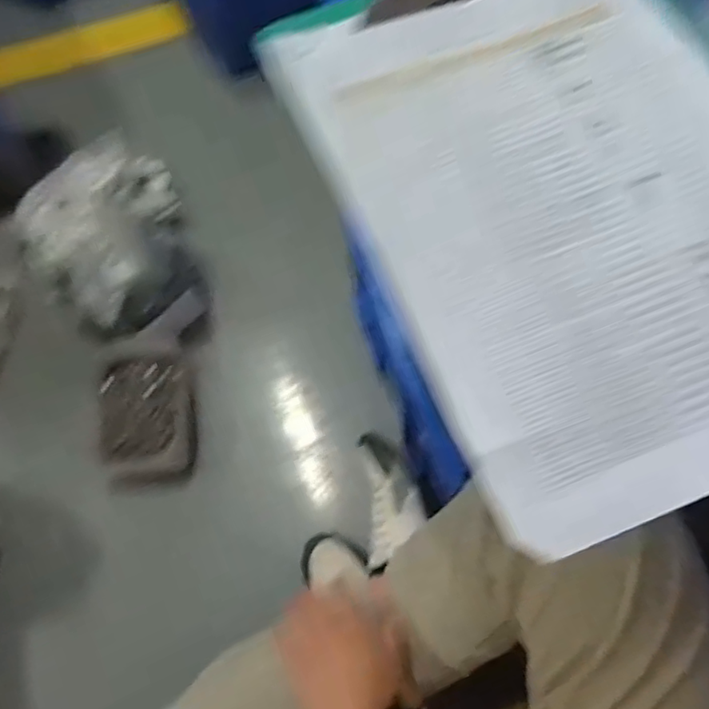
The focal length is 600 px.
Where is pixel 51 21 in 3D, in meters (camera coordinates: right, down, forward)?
(-0.602, -0.654, 1.284)

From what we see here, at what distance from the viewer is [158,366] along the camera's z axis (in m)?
0.895

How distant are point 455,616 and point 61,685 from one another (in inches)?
23.35

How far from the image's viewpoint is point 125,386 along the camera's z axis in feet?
2.922

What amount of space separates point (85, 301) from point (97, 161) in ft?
0.922

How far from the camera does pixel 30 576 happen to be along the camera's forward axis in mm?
820

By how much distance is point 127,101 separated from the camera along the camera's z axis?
116.5 cm

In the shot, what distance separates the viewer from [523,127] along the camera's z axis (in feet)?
1.080

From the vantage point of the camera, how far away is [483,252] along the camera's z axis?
0.299 m

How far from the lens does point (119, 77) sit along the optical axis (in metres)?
1.155

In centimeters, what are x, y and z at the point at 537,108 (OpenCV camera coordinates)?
(9.8, -12.9, 33.3)

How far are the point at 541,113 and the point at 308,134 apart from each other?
4.92 inches

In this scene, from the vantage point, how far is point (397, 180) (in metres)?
0.316

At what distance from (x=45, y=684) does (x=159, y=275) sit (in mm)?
577

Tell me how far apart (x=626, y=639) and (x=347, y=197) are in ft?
1.105

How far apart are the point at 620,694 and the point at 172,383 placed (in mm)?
689

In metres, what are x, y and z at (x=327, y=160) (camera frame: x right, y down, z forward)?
(-0.013, -0.096, 0.316)

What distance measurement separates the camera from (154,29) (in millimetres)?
1160
